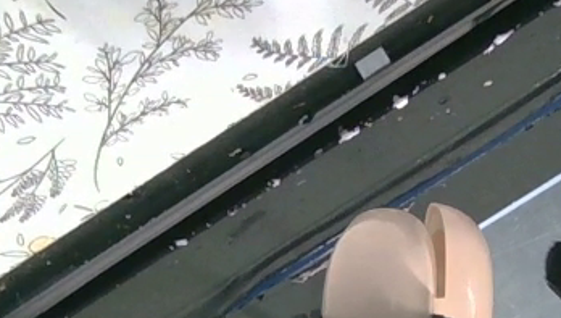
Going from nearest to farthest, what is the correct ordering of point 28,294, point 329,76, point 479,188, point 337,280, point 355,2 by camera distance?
point 337,280 < point 355,2 < point 329,76 < point 28,294 < point 479,188

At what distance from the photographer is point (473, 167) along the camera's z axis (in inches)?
13.49

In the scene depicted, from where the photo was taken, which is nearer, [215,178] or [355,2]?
[355,2]

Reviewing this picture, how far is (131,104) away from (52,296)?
112 mm

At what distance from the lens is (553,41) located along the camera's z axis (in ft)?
0.995

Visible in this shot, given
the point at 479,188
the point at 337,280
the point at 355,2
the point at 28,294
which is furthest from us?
the point at 479,188

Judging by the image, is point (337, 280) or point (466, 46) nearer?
point (337, 280)

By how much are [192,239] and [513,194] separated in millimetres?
178

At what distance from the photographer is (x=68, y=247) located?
0.299 meters

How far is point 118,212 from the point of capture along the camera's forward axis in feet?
0.967

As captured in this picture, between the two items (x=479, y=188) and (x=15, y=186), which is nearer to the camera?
(x=15, y=186)

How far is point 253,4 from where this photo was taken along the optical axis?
0.244 m

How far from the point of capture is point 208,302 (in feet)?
1.147

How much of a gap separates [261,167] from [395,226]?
17.0 centimetres

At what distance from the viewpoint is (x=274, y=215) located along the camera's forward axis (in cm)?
32.2

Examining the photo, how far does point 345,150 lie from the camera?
0.309m

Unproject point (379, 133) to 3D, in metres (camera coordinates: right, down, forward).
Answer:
(0.044, -0.011, 0.308)

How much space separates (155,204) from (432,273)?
179 mm

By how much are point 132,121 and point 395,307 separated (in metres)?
0.155

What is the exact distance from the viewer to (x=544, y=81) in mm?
321

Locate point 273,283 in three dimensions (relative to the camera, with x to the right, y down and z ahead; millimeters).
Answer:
(-3, 63, 353)

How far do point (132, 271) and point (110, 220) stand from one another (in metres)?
0.033

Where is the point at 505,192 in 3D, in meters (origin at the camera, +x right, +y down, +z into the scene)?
(0.124, 0.018, 0.370)
